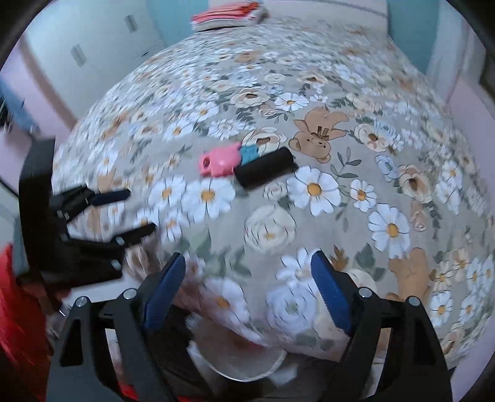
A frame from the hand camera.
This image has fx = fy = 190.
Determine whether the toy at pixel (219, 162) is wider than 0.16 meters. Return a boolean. False
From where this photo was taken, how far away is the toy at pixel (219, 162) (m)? About 0.294 meters
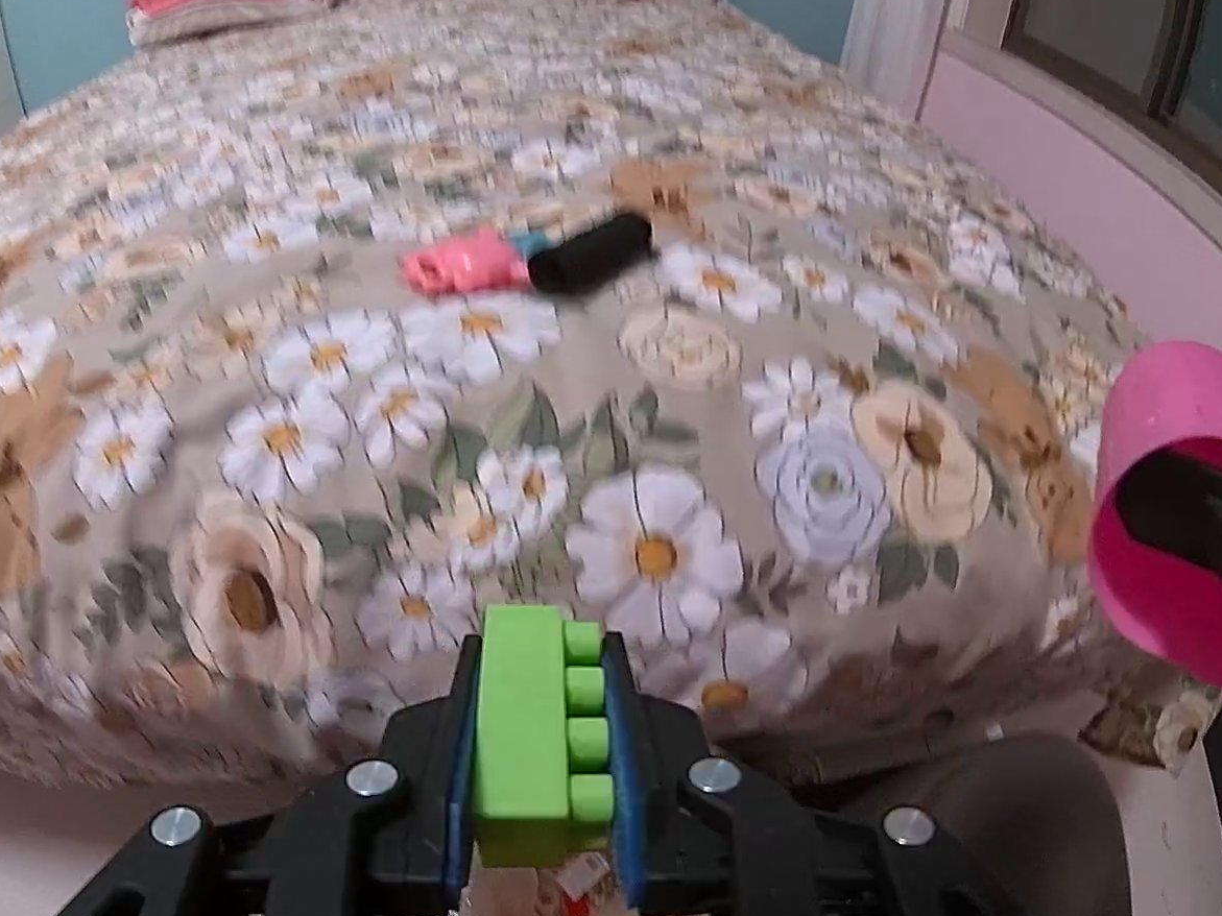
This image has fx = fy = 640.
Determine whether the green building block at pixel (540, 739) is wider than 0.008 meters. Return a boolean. True
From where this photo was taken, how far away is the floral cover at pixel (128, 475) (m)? About 0.265 meters
